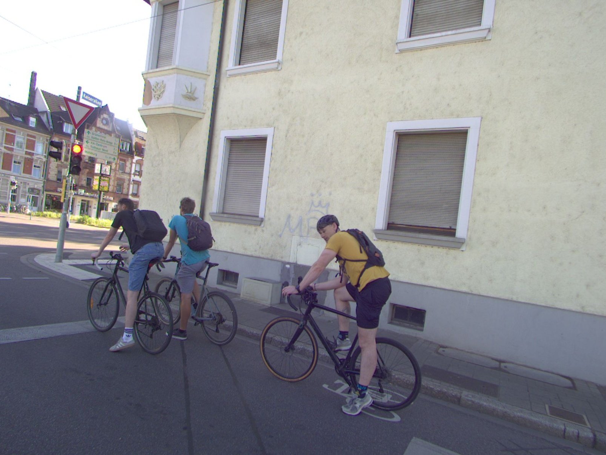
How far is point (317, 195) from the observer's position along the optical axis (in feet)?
24.8

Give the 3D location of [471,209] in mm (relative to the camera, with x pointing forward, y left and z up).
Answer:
(6198, -2720, 272)

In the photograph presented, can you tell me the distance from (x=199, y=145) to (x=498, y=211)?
6.71 metres

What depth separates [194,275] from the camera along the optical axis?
4.95 m

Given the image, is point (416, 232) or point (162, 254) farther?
point (416, 232)

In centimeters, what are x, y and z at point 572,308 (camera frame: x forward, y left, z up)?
(547, -383, -111)

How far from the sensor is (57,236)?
17.7 meters

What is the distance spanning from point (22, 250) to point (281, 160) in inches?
365

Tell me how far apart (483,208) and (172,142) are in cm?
738

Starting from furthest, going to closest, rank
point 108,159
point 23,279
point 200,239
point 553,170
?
point 108,159 → point 23,279 → point 553,170 → point 200,239

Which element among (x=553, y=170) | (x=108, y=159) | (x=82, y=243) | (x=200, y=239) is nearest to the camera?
(x=200, y=239)

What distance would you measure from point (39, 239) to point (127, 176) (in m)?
53.5

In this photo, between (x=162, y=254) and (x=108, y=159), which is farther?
(x=108, y=159)

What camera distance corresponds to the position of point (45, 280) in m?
7.53

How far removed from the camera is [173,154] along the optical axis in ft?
31.7

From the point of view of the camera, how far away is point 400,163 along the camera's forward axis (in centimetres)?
693

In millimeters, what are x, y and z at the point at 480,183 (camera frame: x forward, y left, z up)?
(6176, -2847, 676)

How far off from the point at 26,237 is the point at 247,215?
12492 mm

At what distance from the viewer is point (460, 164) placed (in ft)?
21.3

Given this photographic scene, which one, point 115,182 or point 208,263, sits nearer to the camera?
point 208,263

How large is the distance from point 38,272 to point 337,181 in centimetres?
710

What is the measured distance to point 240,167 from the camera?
8737 millimetres

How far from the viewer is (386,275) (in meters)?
3.66
